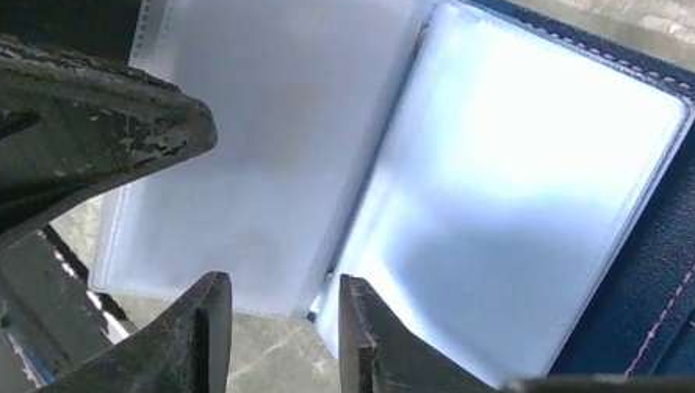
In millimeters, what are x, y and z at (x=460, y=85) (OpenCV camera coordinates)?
(25, -25, 153)

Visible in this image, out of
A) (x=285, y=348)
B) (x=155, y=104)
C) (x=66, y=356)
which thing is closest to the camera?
(x=155, y=104)

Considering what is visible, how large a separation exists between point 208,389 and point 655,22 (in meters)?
0.11

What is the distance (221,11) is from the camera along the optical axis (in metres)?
0.14

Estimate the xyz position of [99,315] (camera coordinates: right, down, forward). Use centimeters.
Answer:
(-10.4, 5.0, 27.9)

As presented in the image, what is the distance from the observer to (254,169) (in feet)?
0.53

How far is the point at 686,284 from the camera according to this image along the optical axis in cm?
13.6

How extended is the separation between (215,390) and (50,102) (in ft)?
0.20

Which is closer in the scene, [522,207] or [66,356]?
[522,207]

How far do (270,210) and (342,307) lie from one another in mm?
37

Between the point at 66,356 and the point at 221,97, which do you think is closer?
the point at 221,97

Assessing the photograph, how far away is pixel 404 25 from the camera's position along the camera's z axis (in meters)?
0.16

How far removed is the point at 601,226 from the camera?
13.6cm

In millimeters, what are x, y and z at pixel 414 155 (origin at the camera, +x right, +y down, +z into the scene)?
(16, -10, 163)

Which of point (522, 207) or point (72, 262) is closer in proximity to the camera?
point (522, 207)

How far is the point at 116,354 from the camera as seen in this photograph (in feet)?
0.30

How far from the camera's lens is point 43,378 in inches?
12.07

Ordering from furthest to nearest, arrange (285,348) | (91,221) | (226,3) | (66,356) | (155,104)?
(66,356)
(91,221)
(285,348)
(226,3)
(155,104)

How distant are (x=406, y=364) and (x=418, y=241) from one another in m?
0.07

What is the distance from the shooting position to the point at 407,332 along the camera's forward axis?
4.15 inches

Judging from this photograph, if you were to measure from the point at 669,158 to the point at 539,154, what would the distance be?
0.03m

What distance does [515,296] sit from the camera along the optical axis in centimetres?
14.9

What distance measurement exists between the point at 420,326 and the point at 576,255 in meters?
0.04
